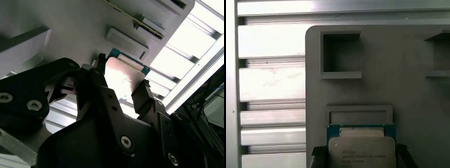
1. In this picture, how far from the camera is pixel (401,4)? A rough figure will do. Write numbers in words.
Twenty-one centimetres
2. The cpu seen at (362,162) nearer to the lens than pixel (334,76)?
Yep
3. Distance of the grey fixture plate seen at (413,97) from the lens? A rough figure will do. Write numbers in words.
Twenty-one centimetres
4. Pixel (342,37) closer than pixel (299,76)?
Yep
